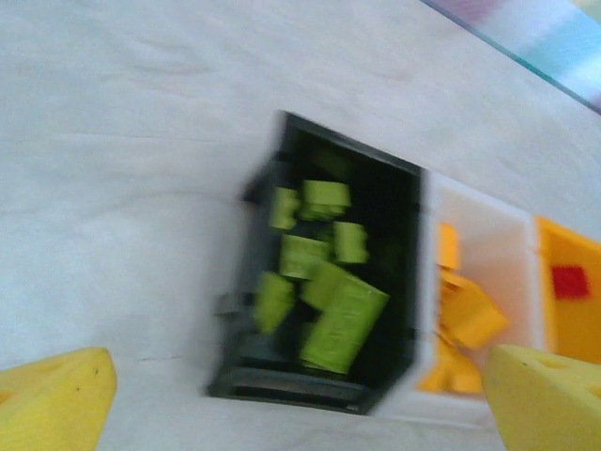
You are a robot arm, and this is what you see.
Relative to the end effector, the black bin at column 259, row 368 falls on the left.
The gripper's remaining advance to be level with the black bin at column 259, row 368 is ten centimetres.
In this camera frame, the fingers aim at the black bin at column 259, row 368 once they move down.
